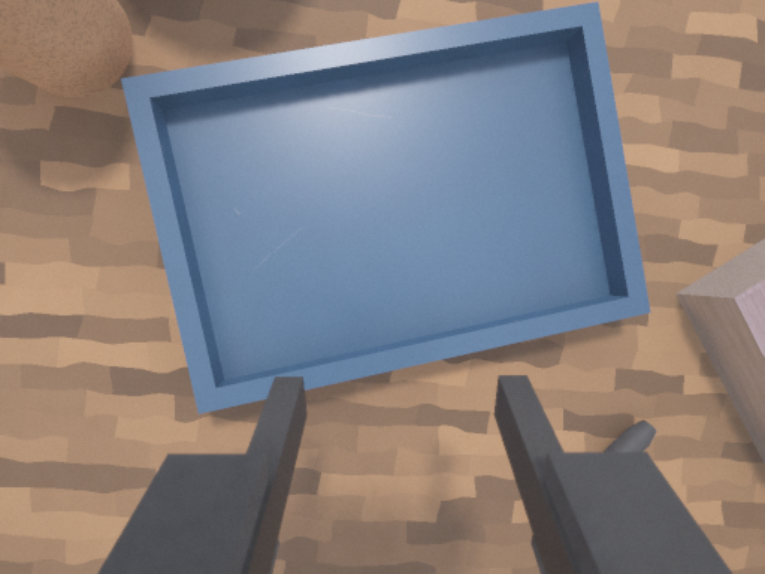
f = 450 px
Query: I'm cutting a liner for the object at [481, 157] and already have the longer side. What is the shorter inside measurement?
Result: ~0.11 meters.
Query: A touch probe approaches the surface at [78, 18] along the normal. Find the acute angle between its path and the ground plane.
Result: ~3°.
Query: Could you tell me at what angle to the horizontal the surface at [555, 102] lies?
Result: ~0°.
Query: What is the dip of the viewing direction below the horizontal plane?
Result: ~84°.
